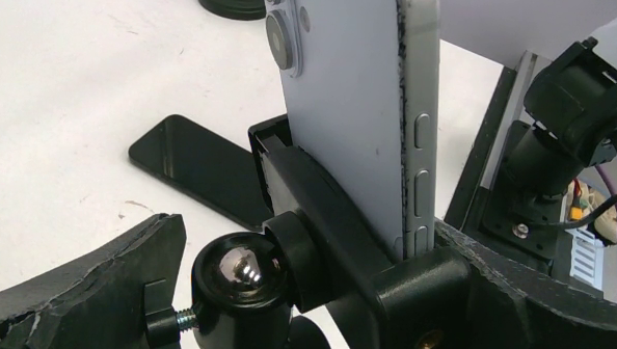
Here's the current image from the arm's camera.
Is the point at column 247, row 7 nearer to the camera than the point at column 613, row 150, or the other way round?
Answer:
The point at column 613, row 150.
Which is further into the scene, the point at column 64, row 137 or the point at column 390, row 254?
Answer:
The point at column 64, row 137.
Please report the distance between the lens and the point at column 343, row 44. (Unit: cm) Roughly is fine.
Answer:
9 cm.
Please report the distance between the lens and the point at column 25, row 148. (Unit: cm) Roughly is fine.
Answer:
40 cm.
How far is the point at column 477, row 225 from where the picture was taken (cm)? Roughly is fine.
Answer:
43 cm.
